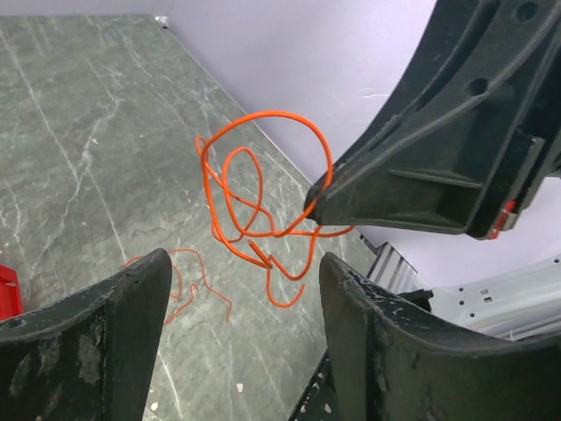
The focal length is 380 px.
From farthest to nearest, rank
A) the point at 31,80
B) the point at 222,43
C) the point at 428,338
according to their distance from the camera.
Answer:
1. the point at 222,43
2. the point at 31,80
3. the point at 428,338

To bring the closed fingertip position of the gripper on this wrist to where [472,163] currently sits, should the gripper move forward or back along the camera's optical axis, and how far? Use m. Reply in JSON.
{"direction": "forward", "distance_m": 0.024}

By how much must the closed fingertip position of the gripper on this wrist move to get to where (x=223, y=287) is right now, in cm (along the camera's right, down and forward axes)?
(-6.5, 8.7, 36.9)

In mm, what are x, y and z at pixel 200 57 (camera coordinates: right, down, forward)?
(-185, -351, 858)

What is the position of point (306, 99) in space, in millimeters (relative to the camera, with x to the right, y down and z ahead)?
(52, -228, 783)

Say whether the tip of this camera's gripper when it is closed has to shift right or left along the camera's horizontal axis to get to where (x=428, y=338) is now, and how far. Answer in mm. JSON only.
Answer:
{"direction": "right", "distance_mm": 42}

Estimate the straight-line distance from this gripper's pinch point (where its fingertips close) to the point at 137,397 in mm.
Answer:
61

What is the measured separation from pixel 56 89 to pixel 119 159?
14.1 cm

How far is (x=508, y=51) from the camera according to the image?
0.150 m

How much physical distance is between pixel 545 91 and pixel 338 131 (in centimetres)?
62.3

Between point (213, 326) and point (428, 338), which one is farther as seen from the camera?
point (213, 326)

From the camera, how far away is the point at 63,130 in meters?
0.504

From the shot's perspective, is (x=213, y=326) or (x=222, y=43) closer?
(x=213, y=326)

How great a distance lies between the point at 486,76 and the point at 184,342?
40.6 centimetres

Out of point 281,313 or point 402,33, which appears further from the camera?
point 402,33

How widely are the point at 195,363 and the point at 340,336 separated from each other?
1.215 feet

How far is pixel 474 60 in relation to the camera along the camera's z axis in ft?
0.514

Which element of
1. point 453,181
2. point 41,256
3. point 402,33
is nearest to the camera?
point 453,181

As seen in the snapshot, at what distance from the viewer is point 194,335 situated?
1.485 feet

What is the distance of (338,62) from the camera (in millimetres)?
722

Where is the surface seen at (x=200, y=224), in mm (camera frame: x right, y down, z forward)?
(-120, 22, 557)

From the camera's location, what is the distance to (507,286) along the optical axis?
476 millimetres

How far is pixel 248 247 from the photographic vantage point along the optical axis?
588mm

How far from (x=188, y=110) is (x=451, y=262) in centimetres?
60.6

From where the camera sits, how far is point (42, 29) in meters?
0.584

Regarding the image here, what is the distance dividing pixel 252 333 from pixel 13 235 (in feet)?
1.010

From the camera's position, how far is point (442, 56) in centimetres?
16.8
